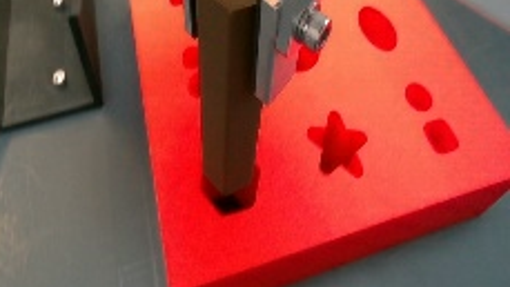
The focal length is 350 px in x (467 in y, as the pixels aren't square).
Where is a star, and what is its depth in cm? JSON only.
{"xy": [341, 147], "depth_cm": 23.0}
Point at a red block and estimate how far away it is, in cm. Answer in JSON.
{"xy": [386, 139], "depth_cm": 21.9}
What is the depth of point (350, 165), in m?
0.219
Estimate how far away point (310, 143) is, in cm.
21.6
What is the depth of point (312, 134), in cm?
22.5
